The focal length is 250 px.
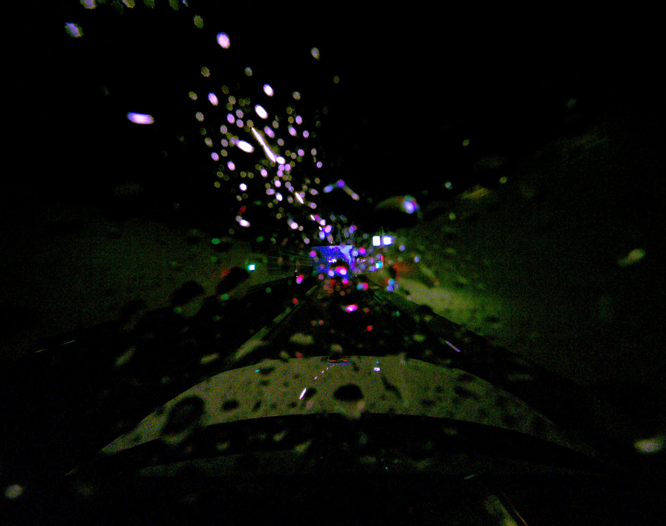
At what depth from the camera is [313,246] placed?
51.8 metres

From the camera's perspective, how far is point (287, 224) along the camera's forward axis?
21455mm

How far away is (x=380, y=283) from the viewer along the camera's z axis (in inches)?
648

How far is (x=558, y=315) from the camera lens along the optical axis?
3187mm

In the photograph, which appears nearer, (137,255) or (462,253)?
(462,253)

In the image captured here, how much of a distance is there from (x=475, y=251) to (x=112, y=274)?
9.20 meters

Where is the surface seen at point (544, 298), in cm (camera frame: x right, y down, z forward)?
(283, 50, 341)

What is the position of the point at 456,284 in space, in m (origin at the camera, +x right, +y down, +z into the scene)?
(2.83, 0.55, 5.92)

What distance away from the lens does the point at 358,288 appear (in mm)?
14625

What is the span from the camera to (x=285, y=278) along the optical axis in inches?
1013

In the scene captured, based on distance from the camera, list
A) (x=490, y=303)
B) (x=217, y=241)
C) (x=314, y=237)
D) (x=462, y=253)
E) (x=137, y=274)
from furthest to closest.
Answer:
(x=314, y=237), (x=217, y=241), (x=137, y=274), (x=462, y=253), (x=490, y=303)

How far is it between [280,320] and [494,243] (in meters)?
5.24

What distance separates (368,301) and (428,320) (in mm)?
3497

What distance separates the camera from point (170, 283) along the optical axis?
9.18 m

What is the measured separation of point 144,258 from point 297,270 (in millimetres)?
25615

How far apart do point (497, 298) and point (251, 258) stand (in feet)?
51.3

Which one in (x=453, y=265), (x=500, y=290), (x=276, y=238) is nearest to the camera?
(x=500, y=290)

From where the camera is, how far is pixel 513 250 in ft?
13.1

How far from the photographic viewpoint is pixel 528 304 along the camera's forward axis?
12.1ft

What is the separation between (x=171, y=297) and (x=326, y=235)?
24122 mm

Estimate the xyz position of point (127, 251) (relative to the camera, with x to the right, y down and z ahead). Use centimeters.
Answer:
(-622, -29, 738)

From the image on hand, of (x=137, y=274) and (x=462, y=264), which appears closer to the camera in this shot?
(x=462, y=264)
